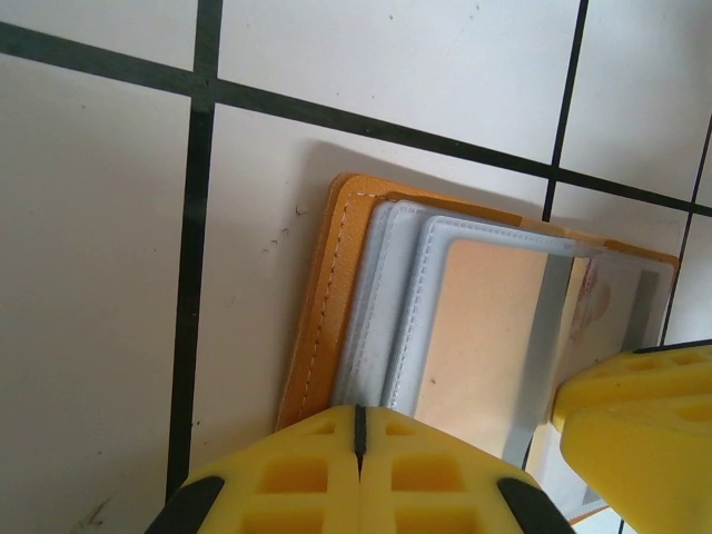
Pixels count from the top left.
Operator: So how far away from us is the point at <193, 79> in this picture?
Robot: 7.2 cm.
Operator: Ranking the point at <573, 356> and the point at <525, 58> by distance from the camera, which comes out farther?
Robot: I think the point at <573, 356>.
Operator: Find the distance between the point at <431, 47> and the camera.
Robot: Looks like 9.6 cm.
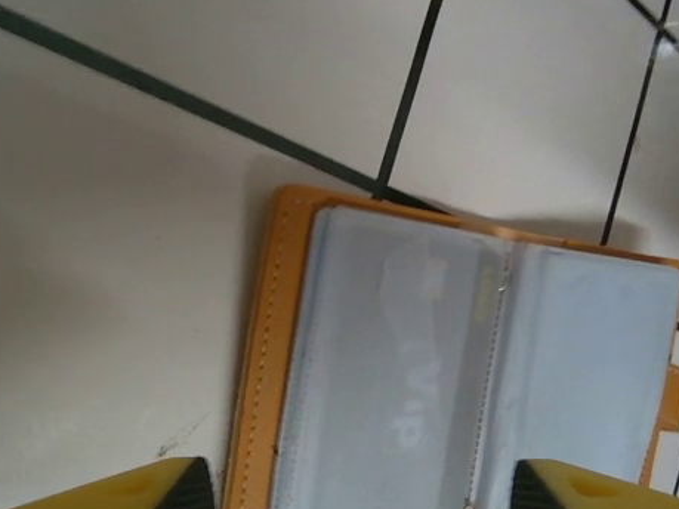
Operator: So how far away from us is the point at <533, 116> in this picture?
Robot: 18.3 cm.
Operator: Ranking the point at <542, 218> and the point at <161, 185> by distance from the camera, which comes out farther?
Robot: I think the point at <542, 218>.
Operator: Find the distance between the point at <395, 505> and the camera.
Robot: Looks like 15.5 cm.
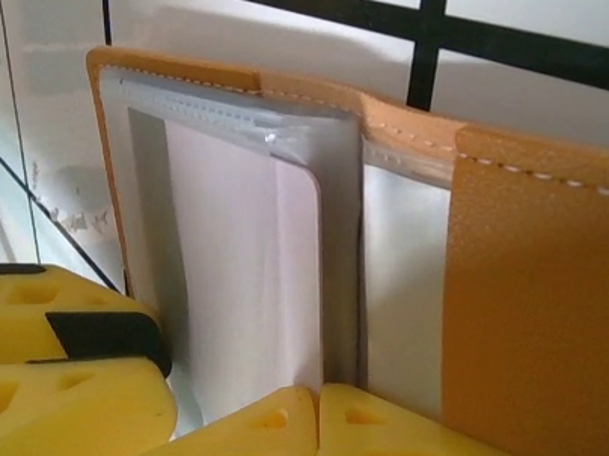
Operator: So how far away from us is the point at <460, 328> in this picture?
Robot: 6.8 cm.
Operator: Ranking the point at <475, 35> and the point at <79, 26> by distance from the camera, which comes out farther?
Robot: I think the point at <79, 26>.
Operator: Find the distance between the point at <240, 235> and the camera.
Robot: Looks like 9.3 cm.
